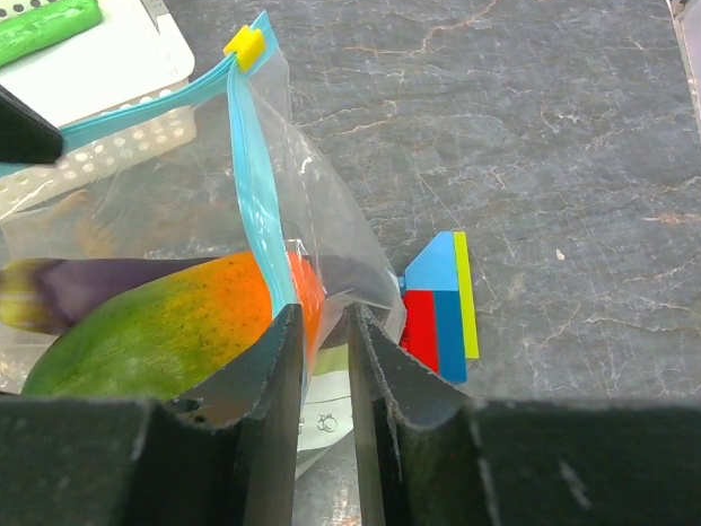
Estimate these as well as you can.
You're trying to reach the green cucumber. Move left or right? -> Left.
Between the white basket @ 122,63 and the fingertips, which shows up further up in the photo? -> The white basket @ 122,63.
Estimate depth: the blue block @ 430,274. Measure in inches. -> 13.9 in.
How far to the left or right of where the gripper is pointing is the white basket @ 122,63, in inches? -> Left: 7.5 in.
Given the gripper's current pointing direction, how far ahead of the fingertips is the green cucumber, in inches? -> 13.9 in.
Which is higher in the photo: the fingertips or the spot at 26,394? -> The fingertips.
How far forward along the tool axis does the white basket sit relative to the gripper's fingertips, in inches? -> 13.3 in.
